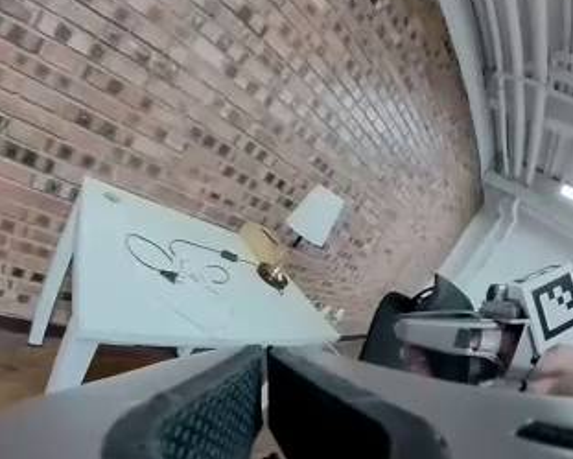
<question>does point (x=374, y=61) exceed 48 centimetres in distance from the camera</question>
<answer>Yes</answer>
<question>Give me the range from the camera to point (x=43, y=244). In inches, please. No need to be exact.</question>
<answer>~28 inches</answer>
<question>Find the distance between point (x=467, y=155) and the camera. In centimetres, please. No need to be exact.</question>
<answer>~211 centimetres</answer>
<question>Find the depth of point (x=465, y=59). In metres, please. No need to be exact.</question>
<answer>~1.45 metres</answer>
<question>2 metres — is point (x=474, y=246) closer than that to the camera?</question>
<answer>No</answer>
